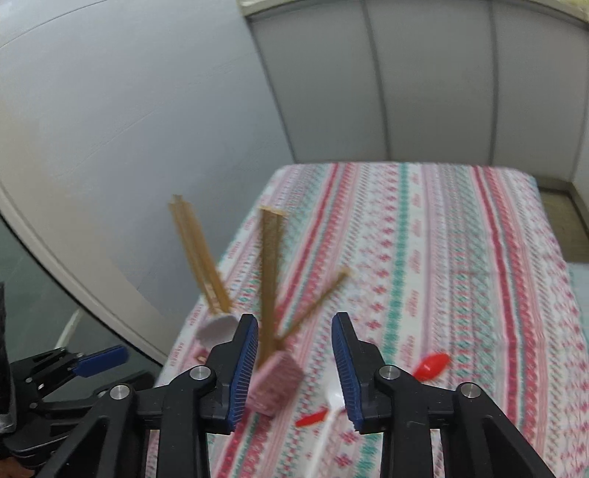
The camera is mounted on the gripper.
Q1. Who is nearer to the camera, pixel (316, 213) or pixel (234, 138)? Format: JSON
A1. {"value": "pixel (316, 213)"}

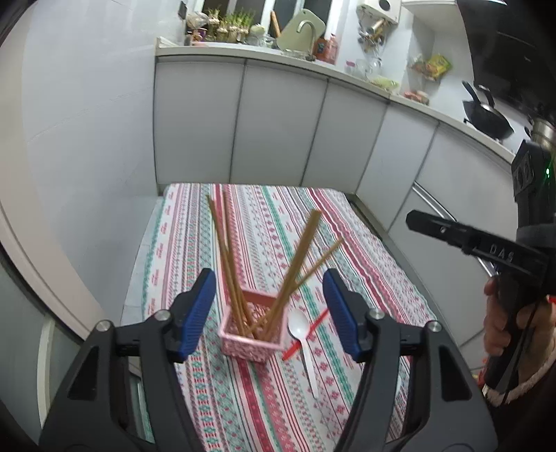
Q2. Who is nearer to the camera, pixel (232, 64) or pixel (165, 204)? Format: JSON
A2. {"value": "pixel (165, 204)"}

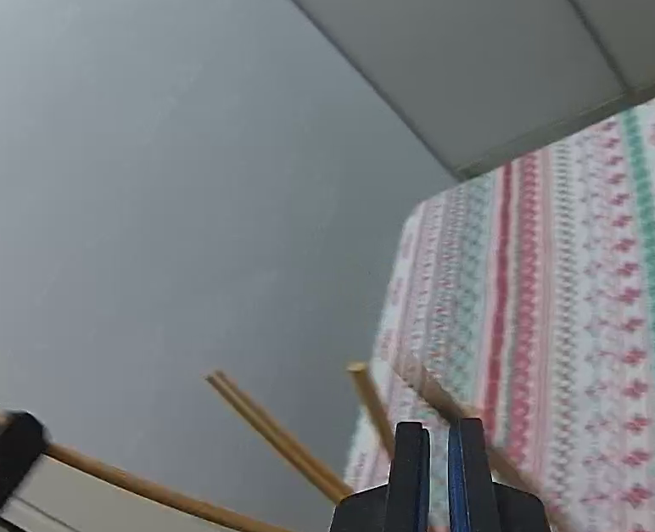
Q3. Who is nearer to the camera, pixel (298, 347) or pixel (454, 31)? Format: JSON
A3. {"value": "pixel (298, 347)"}

